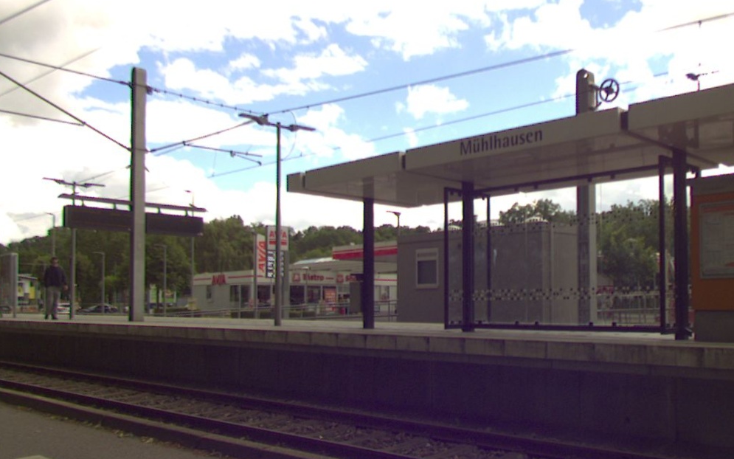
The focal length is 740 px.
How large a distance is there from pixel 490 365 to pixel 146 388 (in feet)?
23.3

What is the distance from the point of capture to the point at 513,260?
1826cm

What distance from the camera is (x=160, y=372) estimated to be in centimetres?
1558

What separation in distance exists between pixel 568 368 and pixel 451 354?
1.64 m

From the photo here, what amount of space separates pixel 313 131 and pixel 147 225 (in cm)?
656

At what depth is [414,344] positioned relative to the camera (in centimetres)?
946

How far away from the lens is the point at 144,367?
16191 millimetres

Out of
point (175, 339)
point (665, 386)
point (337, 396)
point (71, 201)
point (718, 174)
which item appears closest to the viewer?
point (665, 386)

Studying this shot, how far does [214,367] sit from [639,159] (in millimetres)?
8614

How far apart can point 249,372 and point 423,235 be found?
8.68m

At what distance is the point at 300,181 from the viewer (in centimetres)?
1271

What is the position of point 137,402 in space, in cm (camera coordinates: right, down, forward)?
(-375, 279, 1243)

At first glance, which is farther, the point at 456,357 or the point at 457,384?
the point at 457,384

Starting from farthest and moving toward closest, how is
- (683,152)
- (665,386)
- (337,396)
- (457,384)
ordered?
(337,396), (457,384), (683,152), (665,386)

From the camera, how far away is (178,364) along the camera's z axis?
49.7 ft

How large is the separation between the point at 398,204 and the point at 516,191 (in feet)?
8.08

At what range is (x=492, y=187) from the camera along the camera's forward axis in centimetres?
1235

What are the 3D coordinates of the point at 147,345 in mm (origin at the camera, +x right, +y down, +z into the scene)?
(-4604, 2419, 16055)

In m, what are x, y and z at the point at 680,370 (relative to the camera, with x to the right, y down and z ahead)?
(3.08, 1.34, 6.91)

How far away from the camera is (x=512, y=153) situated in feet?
31.1

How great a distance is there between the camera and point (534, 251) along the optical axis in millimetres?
17789

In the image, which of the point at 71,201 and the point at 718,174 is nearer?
the point at 718,174

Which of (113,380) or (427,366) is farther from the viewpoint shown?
(113,380)
